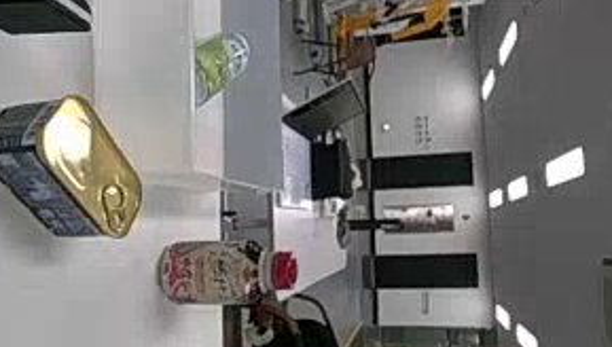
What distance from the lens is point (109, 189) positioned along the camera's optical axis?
31.6cm

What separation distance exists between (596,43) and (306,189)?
3699mm

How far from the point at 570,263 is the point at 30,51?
5256 millimetres

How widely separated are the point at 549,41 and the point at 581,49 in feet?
2.898

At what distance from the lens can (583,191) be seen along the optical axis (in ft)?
14.008

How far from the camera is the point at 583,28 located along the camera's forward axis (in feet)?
13.896

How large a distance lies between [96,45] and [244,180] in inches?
10.84

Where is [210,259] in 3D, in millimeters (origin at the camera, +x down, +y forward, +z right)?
(84, 446, -93)

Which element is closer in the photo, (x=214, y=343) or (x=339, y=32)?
(x=214, y=343)

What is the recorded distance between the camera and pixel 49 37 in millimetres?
342

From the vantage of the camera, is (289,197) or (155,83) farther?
(289,197)

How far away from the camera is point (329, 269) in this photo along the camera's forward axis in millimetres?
1853

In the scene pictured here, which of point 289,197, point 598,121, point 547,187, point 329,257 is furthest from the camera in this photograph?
point 547,187

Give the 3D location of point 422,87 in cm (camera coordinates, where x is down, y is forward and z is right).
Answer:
(-148.6, 806.1, 203.0)

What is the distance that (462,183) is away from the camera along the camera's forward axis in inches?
316.54

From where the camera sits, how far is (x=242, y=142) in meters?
0.629

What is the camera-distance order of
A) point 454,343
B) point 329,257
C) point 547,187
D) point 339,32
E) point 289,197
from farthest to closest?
point 454,343 → point 339,32 → point 547,187 → point 329,257 → point 289,197

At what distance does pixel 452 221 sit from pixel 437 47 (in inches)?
119.68

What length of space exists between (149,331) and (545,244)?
577.2 cm

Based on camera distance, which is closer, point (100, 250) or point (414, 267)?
point (100, 250)

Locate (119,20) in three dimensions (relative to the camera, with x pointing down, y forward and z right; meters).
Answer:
(-0.124, 0.380, -0.151)

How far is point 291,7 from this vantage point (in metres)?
4.209

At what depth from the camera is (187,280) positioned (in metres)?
0.447
